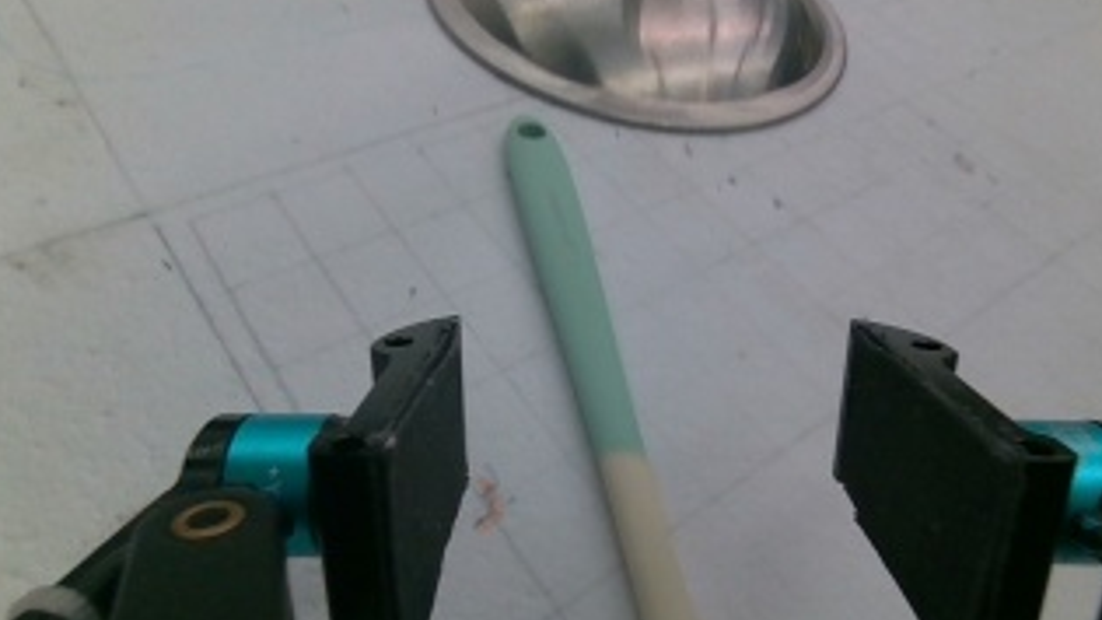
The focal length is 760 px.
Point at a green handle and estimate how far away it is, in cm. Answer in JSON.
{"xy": [551, 218], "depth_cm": 19.1}
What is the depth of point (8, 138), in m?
0.183
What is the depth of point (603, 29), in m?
0.243
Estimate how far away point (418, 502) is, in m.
0.077
